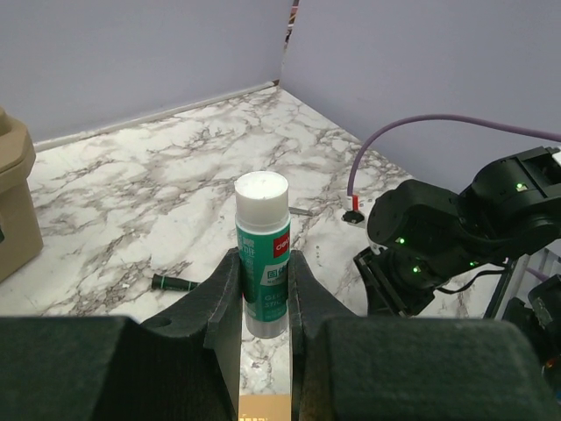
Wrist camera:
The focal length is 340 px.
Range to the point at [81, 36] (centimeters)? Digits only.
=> 54
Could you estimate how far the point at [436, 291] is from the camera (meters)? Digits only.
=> 0.58
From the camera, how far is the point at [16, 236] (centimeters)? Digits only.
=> 38
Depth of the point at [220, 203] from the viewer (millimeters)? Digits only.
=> 594
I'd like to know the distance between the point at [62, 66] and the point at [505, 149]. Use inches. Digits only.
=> 32
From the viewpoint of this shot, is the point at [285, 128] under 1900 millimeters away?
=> yes
